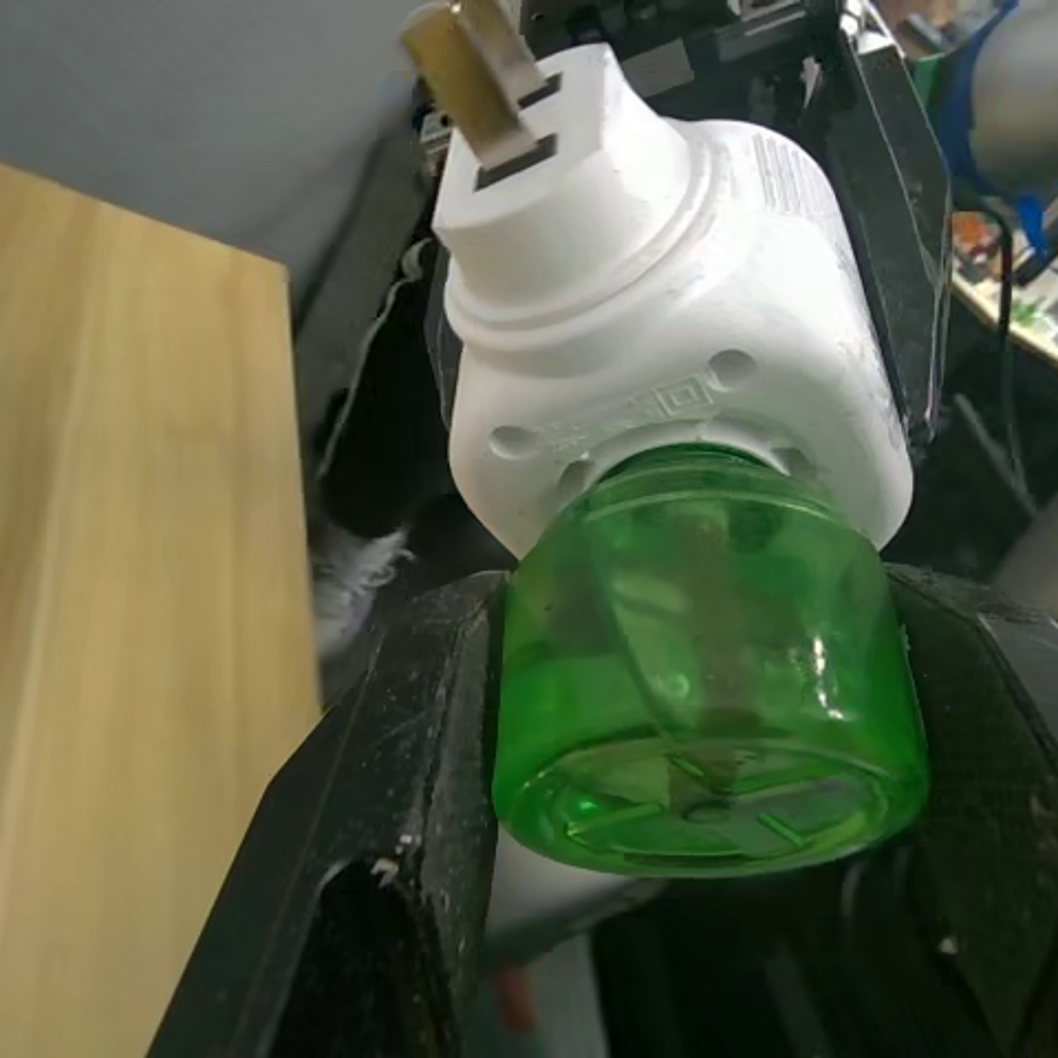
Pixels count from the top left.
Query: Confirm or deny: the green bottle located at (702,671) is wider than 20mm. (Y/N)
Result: Y.
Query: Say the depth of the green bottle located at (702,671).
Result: About 7.3cm.
